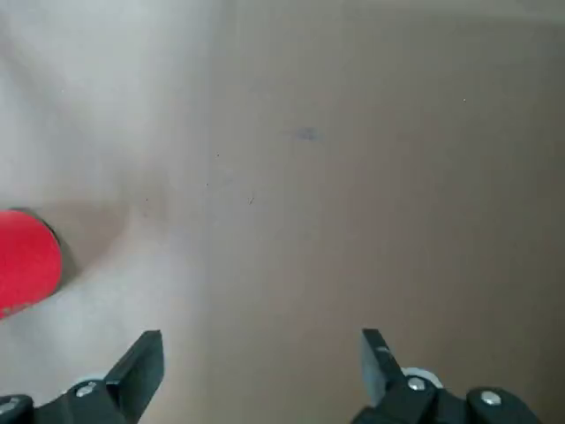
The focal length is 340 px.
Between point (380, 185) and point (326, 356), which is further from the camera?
point (326, 356)

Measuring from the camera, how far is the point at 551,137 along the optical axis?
59.1 cm

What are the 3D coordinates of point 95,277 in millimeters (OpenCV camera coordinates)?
(-354, 121, 641)

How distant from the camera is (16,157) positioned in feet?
2.02

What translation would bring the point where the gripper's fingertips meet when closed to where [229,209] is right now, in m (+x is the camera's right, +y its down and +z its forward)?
(-0.090, -0.061, 0.464)

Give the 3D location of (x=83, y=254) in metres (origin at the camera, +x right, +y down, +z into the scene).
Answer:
(-0.375, 0.077, 0.636)

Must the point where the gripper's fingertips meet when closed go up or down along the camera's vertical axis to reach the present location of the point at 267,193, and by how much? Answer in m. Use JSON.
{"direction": "up", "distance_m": 0.091}

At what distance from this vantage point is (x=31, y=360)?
2.183 feet

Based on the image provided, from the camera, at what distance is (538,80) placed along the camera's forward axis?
580 mm

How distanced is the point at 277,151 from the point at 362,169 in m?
0.15

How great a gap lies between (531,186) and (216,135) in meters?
0.57

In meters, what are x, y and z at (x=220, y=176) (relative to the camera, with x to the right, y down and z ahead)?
(-0.113, -0.067, 0.612)

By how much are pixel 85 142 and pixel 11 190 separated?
6.58 inches

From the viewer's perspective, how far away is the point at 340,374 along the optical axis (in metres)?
0.65

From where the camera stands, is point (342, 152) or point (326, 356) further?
point (326, 356)

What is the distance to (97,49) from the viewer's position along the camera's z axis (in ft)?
1.94

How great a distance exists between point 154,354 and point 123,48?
616 mm

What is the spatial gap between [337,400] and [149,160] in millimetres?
576

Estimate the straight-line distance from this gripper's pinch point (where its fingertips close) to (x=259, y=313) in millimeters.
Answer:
505

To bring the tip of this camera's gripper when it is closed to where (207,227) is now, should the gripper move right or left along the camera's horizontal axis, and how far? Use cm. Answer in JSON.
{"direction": "left", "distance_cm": 13.1}

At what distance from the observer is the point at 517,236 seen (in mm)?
613

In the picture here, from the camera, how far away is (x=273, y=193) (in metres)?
0.61

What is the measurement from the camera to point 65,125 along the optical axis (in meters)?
0.61

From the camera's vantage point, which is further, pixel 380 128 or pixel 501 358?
pixel 501 358

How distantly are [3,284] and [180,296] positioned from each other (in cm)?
26.5
